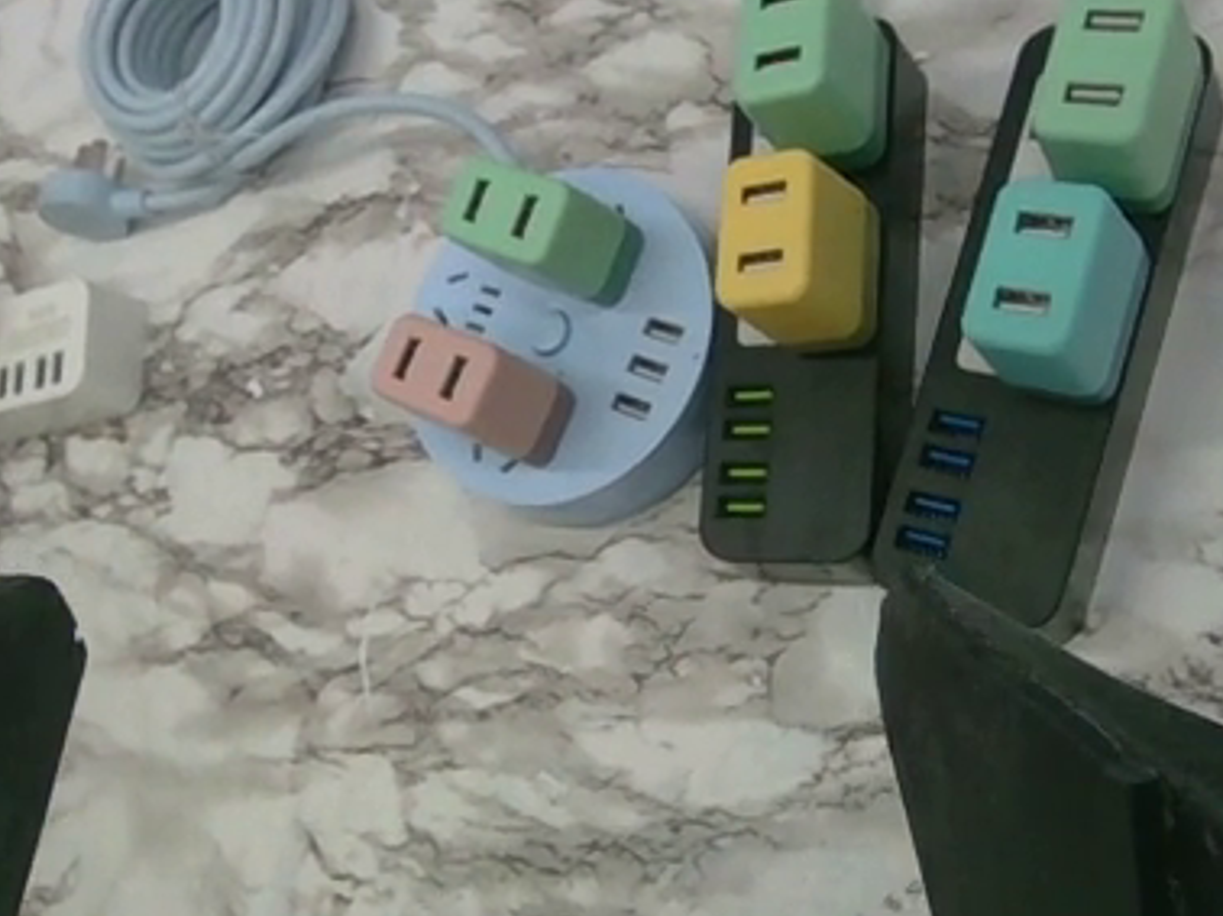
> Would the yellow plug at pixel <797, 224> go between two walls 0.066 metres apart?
Yep.
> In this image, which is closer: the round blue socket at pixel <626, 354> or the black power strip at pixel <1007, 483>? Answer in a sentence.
Of the round blue socket at pixel <626, 354> and the black power strip at pixel <1007, 483>, the shallower in depth is the black power strip.
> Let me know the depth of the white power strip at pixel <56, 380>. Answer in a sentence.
From where the picture was taken, the white power strip at pixel <56, 380> is about 0.542 metres away.
